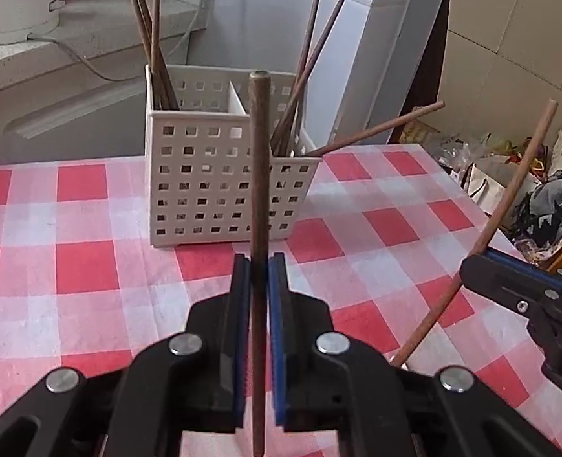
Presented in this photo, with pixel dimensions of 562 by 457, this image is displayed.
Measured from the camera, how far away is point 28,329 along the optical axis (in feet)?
0.864

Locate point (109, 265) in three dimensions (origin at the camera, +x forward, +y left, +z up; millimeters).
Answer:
(331, 150, -36)

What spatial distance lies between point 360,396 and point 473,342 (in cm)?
35.7

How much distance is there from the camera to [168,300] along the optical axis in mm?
323

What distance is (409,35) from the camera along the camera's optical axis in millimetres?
654

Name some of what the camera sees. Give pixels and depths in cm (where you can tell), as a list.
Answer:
- upright chopstick (259, 197)
- white basket (220, 184): 32.2 cm

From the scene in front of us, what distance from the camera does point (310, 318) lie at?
0.094 metres

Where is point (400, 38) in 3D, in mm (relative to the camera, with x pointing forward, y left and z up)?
(662, -229, 346)

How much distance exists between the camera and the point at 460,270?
17.9cm

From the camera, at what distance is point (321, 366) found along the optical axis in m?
0.079

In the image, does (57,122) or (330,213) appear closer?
(330,213)

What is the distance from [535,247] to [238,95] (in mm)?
1307

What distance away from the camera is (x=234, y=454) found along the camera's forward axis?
24.6cm

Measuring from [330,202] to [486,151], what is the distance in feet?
5.747

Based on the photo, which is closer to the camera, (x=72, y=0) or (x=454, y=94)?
(x=72, y=0)

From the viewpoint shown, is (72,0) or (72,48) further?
(72,0)

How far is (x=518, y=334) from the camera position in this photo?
0.380 metres

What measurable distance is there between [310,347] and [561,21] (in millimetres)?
2355
